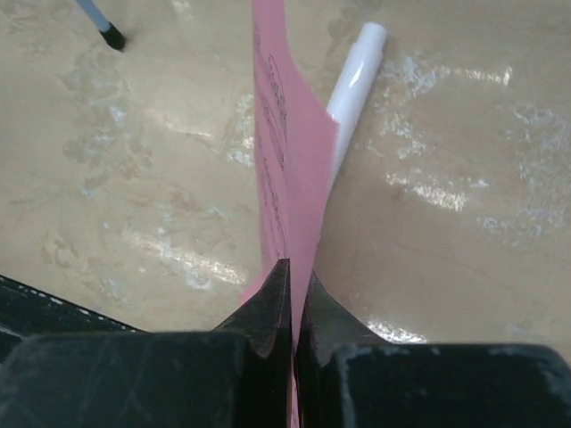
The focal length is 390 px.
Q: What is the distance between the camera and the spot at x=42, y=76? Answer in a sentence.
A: Seen from the camera, the spot at x=42, y=76 lies at a depth of 48.5 centimeters.
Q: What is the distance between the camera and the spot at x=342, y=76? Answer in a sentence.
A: Seen from the camera, the spot at x=342, y=76 lies at a depth of 35.9 centimeters.
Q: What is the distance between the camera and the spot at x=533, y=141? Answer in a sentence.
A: Seen from the camera, the spot at x=533, y=141 lies at a depth of 33.8 centimeters.
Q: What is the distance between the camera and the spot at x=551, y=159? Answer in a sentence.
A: Seen from the camera, the spot at x=551, y=159 lies at a depth of 33.4 centimeters.
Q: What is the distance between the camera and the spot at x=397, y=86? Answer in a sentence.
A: Seen from the camera, the spot at x=397, y=86 lies at a depth of 36.9 centimeters.
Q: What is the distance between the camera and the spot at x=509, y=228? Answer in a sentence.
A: Seen from the camera, the spot at x=509, y=228 lies at a depth of 34.7 centimeters.
